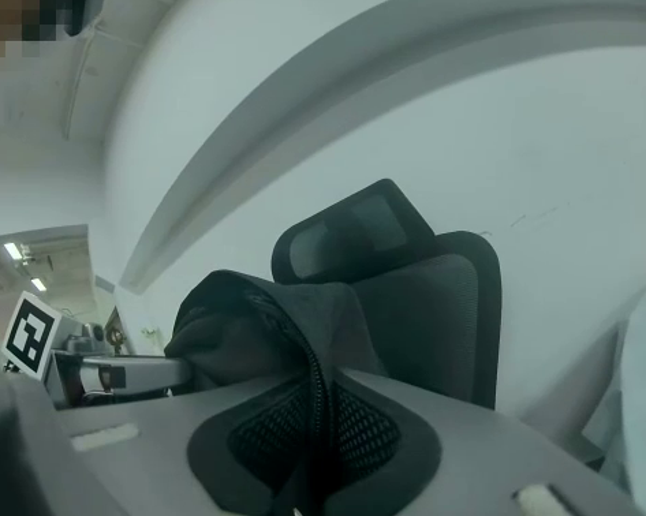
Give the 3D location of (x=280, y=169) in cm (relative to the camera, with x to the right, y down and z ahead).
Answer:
(-12.4, -26.0, 58.0)

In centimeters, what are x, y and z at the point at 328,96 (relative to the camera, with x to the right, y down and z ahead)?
(1.4, -43.6, 48.1)

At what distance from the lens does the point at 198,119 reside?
1.621 ft

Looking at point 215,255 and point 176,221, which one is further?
point 176,221

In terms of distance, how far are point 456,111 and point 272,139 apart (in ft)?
1.633

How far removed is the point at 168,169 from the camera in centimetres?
60.5

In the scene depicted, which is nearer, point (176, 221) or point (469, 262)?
point (469, 262)

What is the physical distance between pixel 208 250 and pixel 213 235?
0.261 ft

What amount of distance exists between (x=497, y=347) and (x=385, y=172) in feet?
1.373

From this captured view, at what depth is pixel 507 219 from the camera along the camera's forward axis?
335 mm

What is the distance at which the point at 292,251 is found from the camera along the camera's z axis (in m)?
0.481

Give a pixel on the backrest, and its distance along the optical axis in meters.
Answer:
(433,288), 0.354 meters

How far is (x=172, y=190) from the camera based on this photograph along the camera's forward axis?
25.38 inches

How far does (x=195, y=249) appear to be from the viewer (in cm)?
85.3

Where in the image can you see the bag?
[235,324]

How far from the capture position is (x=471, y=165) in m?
0.357

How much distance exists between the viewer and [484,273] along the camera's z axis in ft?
0.973

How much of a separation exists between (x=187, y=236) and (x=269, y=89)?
2.473 feet

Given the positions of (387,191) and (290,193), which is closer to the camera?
(387,191)
